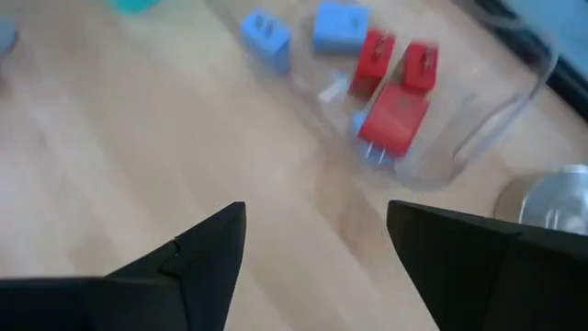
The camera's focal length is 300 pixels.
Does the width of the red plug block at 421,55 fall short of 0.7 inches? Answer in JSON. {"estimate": false}
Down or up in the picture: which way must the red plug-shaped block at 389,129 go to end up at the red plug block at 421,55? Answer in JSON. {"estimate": "up"}
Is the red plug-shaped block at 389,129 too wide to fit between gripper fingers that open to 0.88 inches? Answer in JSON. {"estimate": true}
